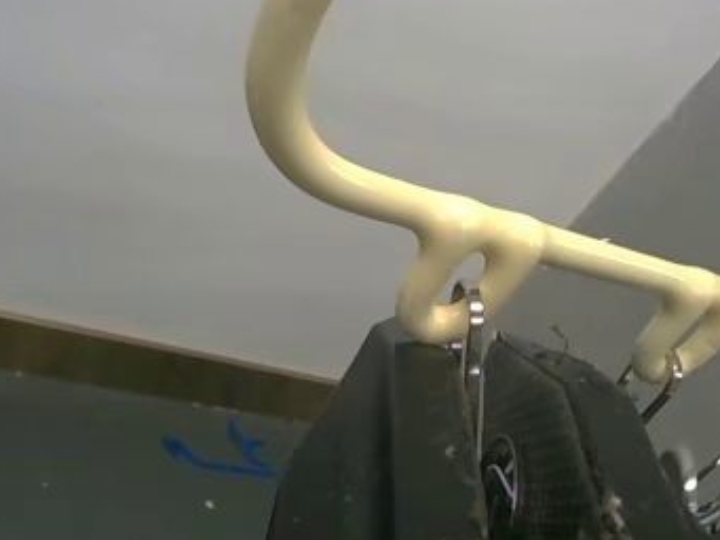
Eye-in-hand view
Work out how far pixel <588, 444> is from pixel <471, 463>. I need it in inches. 0.5
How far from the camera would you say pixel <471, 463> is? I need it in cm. 6.6
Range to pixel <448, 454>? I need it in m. 0.067
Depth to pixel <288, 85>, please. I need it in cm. 7.5
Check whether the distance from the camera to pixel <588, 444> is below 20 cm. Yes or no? Yes.
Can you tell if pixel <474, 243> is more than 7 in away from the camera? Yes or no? No.
